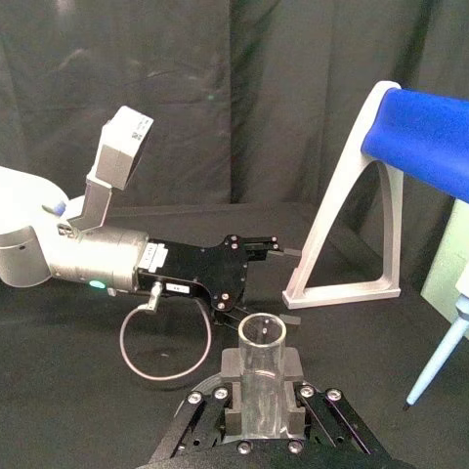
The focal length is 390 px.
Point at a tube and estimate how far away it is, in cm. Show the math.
Pixel: (261, 331)
Edge pixels: (241, 375), (283, 375)
Apparent span = 283 - 241 = 42 px
Real span ≈ 1.5 cm
Distance from the camera = focal length · real span / apparent span = 390 · 1.5 / 42 = 13.9 cm
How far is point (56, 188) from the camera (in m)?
0.39
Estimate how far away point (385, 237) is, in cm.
50.0
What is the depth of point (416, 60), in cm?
72.3
